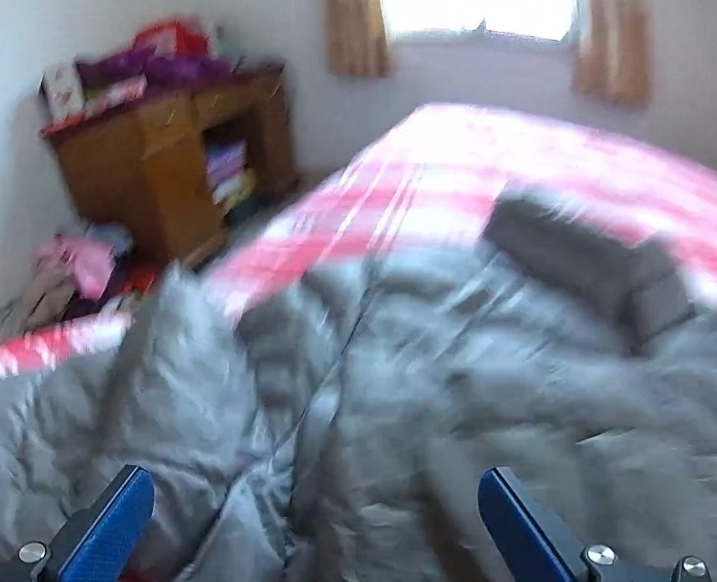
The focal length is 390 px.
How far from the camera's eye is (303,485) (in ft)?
0.444

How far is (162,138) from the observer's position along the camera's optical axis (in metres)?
1.194

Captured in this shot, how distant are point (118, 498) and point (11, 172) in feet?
5.481

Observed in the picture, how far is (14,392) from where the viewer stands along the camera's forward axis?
18.3 cm

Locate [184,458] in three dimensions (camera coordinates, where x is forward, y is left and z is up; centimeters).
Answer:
(12.2, 6.2, -6.0)

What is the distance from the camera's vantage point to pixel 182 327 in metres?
0.178

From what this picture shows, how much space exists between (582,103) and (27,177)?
2.510 metres

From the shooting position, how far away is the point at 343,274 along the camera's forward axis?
0.803 feet

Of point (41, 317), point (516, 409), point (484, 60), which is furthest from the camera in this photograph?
point (484, 60)

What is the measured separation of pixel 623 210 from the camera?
0.452 m

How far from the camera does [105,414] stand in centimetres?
15.1

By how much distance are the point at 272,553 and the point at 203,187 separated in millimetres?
1566

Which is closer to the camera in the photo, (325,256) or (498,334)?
(498,334)

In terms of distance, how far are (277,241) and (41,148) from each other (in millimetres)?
1512

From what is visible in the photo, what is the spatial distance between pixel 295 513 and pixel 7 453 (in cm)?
18.1

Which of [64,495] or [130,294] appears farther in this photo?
[130,294]

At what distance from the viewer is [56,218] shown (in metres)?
1.275

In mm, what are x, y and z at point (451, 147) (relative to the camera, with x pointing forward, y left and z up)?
(682, -176, 269)

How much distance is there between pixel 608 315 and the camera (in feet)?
0.694

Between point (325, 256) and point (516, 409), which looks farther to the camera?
point (325, 256)

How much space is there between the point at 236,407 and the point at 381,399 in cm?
6.4

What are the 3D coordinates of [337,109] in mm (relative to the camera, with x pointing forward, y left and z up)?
(2008, 88, 1013)

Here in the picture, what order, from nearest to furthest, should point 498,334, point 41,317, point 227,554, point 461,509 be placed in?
point 227,554 < point 461,509 < point 498,334 < point 41,317
